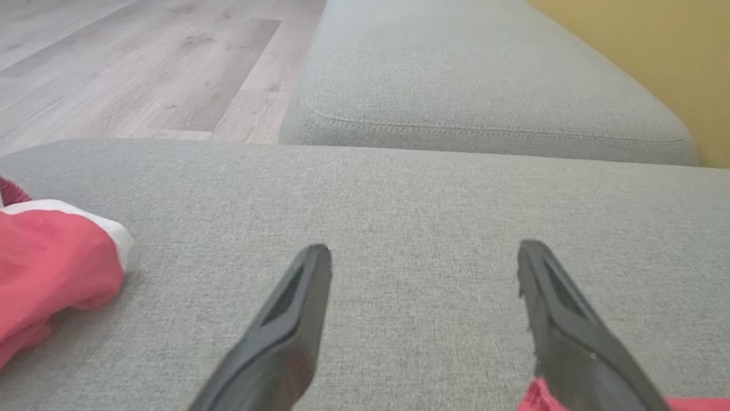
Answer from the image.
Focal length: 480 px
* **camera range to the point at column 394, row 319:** 24 cm.
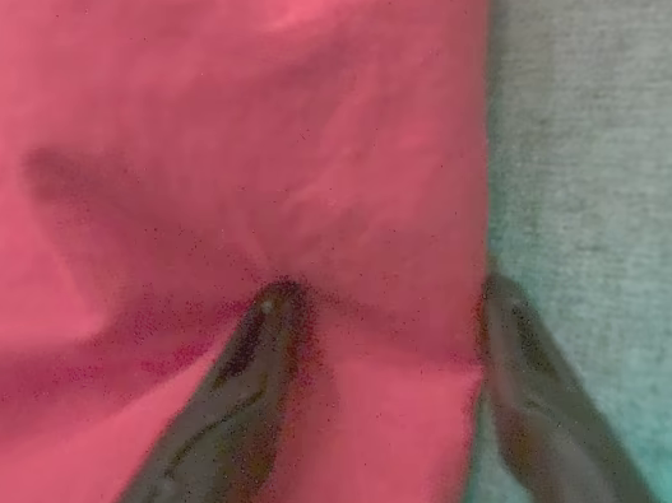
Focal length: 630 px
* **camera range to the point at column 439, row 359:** 9 cm.
